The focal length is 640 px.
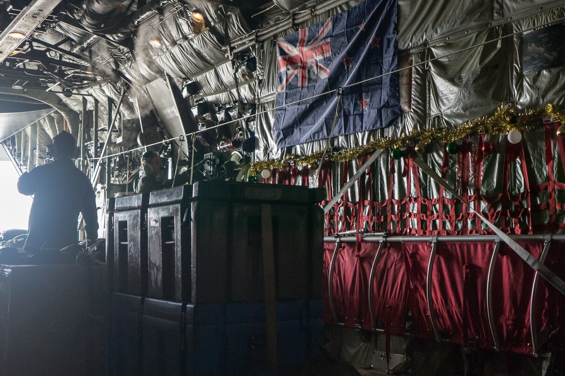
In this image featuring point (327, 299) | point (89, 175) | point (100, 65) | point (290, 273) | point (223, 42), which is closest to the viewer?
point (290, 273)

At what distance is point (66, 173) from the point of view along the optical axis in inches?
256

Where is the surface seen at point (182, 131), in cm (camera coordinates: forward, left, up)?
(1283, 195, 112)

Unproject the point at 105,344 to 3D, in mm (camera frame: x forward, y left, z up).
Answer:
(5724, 1523, -1352)

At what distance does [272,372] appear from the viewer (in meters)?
4.17

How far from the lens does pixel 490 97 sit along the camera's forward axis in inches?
260

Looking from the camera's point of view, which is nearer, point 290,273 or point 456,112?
point 290,273

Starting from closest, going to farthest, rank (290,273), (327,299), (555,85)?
(290,273) < (555,85) < (327,299)

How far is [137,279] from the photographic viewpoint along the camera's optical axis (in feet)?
16.4

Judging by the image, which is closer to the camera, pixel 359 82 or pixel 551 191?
pixel 551 191

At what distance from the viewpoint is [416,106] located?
296 inches

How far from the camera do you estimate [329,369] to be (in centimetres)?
412

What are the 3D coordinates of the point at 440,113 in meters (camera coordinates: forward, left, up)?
(7.20, -1.80, 0.85)

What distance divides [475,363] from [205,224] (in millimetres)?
3821

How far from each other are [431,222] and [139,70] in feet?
26.8

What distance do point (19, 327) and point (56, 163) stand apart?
1702mm

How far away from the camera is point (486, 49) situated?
6.65 meters

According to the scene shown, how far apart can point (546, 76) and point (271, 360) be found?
3872 mm

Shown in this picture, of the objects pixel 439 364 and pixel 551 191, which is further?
pixel 439 364

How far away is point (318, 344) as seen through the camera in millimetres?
4521

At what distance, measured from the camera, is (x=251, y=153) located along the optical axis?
10923mm

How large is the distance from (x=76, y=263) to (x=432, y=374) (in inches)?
153

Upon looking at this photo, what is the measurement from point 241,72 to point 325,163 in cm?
306
